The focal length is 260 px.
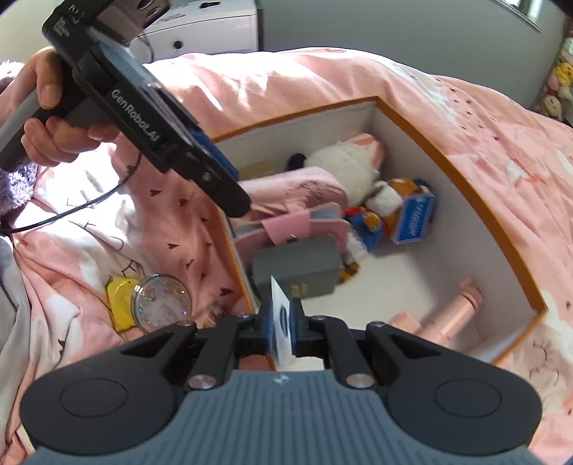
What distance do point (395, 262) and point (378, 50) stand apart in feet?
4.581

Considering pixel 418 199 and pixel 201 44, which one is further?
pixel 201 44

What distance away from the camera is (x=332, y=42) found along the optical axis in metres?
1.103

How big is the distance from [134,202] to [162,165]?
201 mm

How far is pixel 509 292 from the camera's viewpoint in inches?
6.96

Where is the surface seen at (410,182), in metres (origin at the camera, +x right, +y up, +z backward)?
(0.136, 0.061, -0.256)

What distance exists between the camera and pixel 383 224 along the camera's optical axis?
258mm

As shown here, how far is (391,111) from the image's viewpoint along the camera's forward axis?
26.5 centimetres

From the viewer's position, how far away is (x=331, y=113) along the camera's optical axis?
281mm

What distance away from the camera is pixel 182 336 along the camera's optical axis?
78 mm

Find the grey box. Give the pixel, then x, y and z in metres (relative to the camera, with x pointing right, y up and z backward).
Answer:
[297,268], at (0.013, -0.023, -0.221)

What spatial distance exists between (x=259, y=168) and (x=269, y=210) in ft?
0.262

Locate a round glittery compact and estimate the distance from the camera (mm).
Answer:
[161, 302], 260 mm

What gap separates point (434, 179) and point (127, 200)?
1.119 feet

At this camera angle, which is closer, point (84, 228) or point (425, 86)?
point (84, 228)

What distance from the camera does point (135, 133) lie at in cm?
10.5

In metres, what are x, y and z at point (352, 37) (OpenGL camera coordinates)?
(0.371, 1.058, -1.065)

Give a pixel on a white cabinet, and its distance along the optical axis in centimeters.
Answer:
(201, 32), 58.3 centimeters

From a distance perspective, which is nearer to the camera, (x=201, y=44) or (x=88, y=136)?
(x=88, y=136)

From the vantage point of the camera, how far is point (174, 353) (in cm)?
6.8
